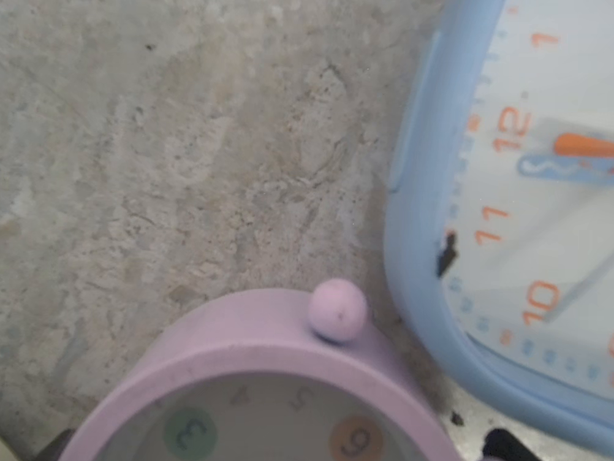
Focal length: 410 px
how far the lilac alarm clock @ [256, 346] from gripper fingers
Around 1.6 in to the lilac alarm clock @ [256, 346].
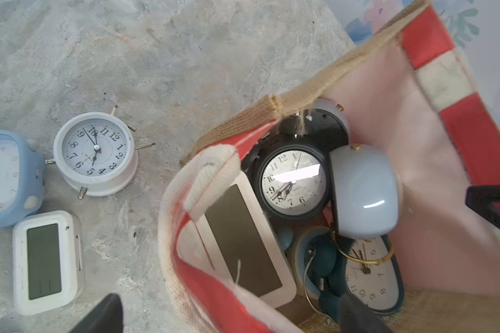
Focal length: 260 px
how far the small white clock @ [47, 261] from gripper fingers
Around 10.2 in to the small white clock @ [47, 261].
